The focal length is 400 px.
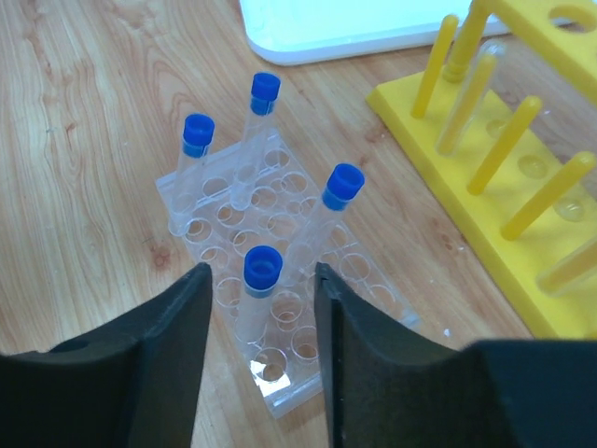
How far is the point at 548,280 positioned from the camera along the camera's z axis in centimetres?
20.4

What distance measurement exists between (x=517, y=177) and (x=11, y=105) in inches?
13.93

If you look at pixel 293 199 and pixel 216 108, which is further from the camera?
pixel 216 108

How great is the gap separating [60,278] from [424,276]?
0.678 feet

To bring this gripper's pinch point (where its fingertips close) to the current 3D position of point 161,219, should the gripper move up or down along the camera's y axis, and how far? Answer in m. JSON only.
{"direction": "up", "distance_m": 0.021}

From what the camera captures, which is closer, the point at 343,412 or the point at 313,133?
the point at 343,412

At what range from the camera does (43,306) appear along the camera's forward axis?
0.703 ft

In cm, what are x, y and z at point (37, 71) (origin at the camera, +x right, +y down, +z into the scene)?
(-20.8, -12.2, 30.7)

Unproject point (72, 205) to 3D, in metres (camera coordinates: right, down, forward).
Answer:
(-0.143, -0.012, 0.246)

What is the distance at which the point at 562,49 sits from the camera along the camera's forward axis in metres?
0.184

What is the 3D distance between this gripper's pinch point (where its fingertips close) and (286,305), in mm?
70

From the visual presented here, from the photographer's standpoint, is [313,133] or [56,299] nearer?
[56,299]

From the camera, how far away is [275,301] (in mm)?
215

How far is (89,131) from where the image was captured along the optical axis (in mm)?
277

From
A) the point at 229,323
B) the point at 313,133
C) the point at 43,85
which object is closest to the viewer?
the point at 229,323

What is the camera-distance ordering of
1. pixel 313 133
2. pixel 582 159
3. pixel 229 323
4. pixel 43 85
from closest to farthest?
pixel 582 159, pixel 229 323, pixel 313 133, pixel 43 85

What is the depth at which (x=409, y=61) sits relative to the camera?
0.315 meters

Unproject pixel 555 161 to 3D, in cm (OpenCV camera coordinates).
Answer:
(15.6, -3.8, 24.9)

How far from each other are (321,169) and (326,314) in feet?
0.515

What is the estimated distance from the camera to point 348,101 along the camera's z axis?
11.51 inches

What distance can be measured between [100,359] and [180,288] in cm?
5.4

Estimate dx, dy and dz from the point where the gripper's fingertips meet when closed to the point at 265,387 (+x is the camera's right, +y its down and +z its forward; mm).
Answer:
(-3, 60, 43)

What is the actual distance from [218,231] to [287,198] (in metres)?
0.047

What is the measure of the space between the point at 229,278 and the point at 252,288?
0.279 ft

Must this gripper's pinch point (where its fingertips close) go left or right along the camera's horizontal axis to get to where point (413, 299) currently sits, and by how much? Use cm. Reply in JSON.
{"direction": "right", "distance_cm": 7.5}

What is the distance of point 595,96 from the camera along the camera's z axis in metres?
0.178

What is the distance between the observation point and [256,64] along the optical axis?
311mm
